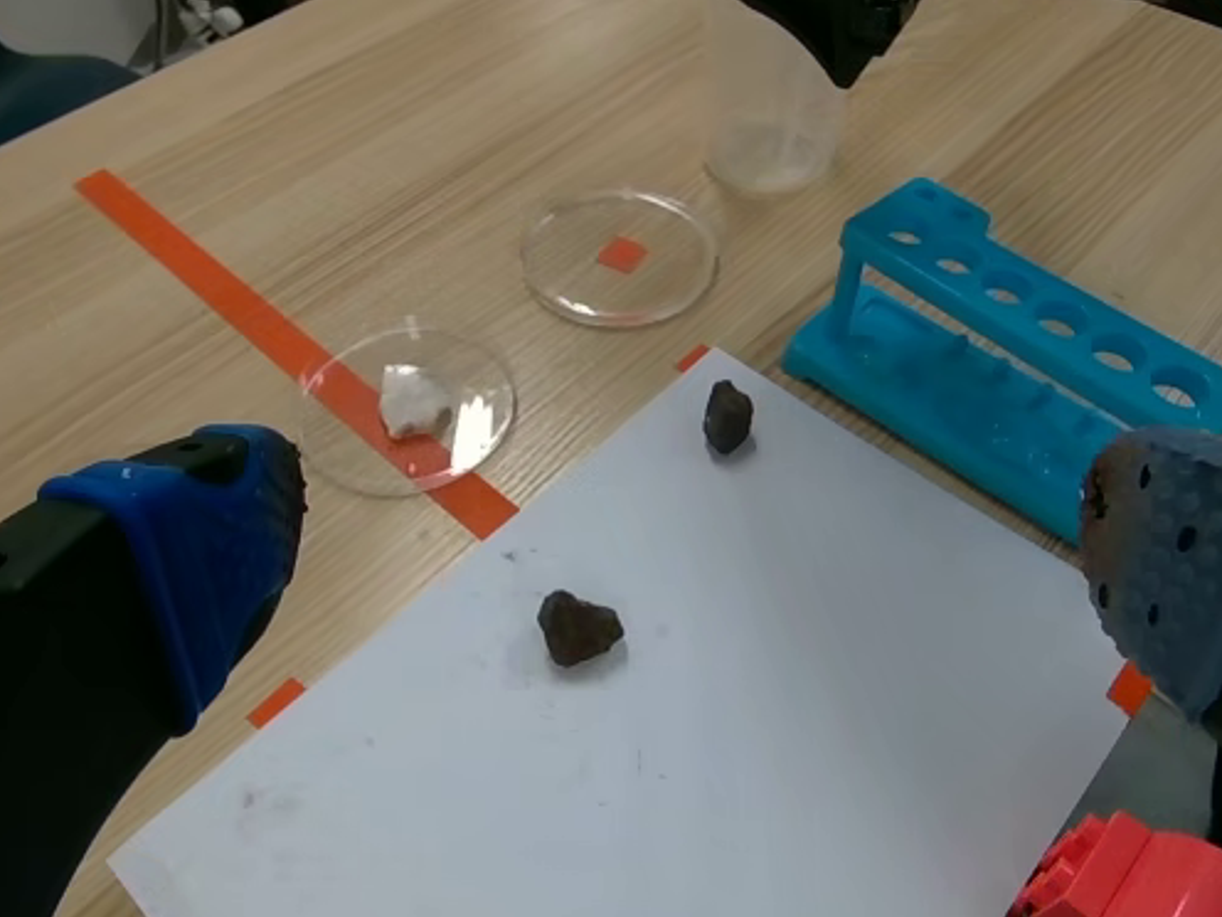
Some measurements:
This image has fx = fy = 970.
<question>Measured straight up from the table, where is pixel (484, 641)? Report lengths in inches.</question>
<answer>0.0</answer>
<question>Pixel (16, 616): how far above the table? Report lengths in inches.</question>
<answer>9.7</answer>
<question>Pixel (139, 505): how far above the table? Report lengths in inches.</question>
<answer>9.5</answer>
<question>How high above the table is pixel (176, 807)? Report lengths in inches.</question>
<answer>0.0</answer>
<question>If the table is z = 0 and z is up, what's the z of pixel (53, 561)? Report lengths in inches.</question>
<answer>9.6</answer>
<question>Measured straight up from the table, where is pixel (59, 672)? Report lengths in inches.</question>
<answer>9.4</answer>
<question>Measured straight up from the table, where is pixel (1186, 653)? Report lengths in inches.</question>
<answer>8.9</answer>
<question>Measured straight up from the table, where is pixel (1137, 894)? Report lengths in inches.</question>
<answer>1.0</answer>
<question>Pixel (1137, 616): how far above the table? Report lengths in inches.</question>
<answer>8.7</answer>
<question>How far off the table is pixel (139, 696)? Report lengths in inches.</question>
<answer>9.0</answer>
